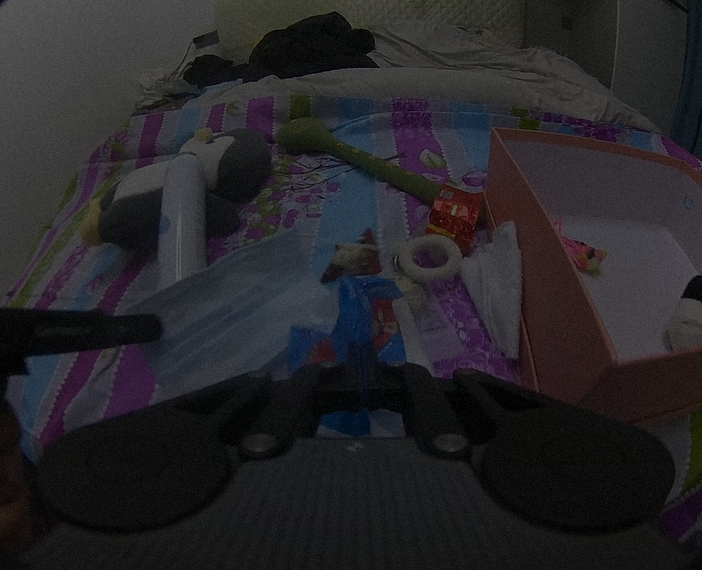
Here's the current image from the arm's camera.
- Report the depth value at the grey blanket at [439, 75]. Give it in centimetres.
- The grey blanket at [439, 75] sits about 61.5 centimeters away.
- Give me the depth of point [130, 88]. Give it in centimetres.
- Looks like 130.5 centimeters.
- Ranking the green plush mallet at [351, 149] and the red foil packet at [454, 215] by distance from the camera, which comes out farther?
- The farther one is the green plush mallet.
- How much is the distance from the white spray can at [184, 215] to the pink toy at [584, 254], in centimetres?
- Straight line: 45.4 centimeters.
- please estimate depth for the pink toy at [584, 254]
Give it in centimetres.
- The camera is 29.4 centimeters from the pink toy at [584, 254].
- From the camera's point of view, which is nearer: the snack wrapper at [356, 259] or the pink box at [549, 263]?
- Going with the pink box.
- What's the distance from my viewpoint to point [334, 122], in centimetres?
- The depth is 63.0 centimeters.
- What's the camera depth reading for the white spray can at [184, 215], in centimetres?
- Roughly 34.0 centimeters from the viewpoint.
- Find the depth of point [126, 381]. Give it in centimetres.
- I'd estimate 25.9 centimeters.
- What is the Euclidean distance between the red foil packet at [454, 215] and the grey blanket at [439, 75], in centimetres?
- Estimated: 46.2 centimeters.
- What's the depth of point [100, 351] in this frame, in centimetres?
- 29.6 centimeters or so.
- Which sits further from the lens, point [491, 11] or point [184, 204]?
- Point [491, 11] sits farther back.
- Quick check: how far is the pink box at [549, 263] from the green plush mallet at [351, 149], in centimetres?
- Just about 39.4 centimeters.
